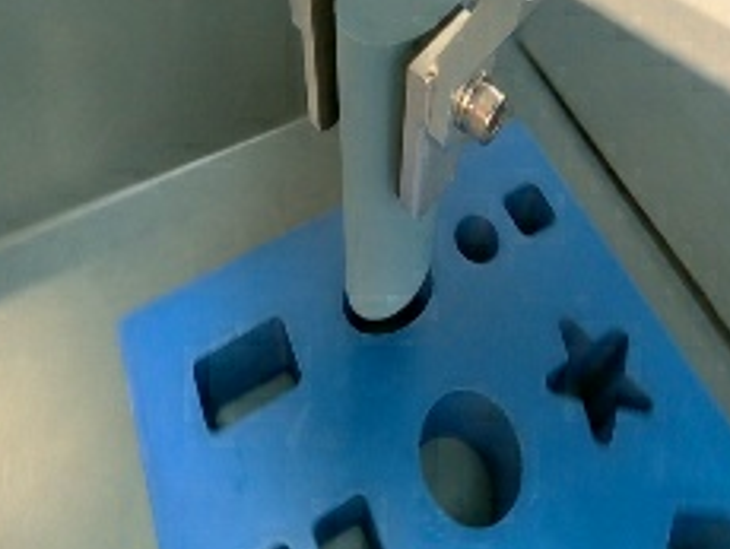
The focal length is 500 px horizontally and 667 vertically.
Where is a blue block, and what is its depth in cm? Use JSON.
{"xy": [582, 522], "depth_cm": 19.3}
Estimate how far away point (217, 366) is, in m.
0.231
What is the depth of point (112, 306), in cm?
28.5
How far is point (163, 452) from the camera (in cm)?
20.2
